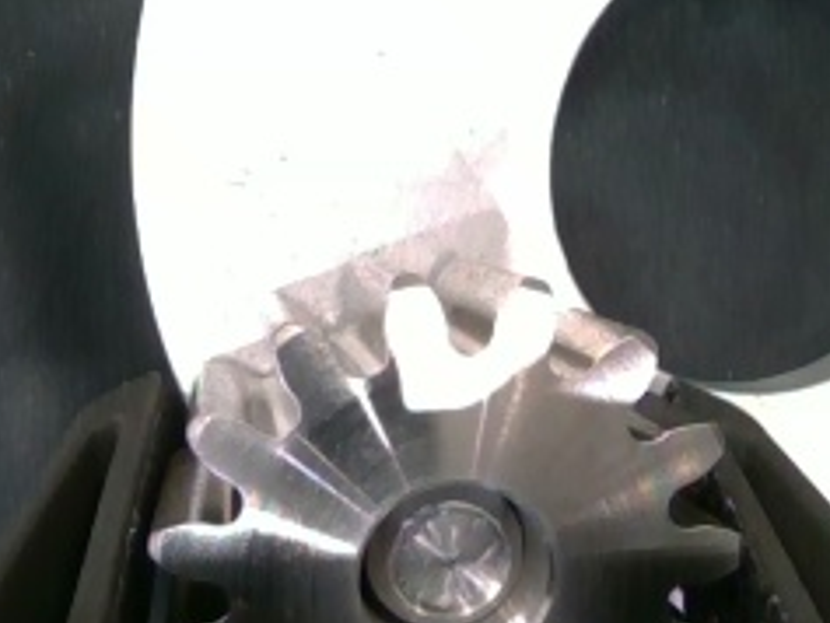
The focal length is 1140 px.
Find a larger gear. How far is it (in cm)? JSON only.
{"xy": [460, 554], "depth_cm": 9.6}
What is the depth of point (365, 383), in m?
0.09
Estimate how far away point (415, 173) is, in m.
0.12
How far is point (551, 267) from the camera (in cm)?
12.6
